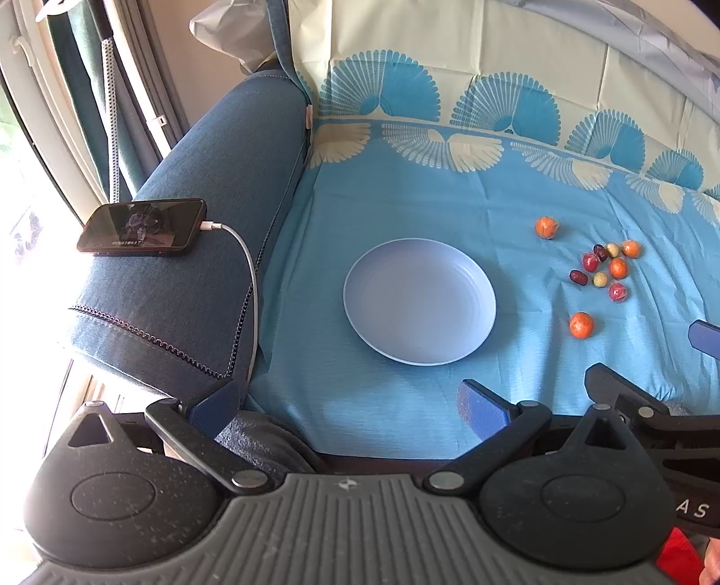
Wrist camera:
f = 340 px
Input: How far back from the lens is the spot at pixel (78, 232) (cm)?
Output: 78.6
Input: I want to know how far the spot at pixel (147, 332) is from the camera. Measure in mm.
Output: 259
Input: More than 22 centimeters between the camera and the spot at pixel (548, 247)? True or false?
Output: True.
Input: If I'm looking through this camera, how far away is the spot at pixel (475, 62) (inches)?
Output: 20.5
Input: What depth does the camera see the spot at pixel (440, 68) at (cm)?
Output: 54.6
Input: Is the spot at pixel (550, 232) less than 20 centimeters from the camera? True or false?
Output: False.
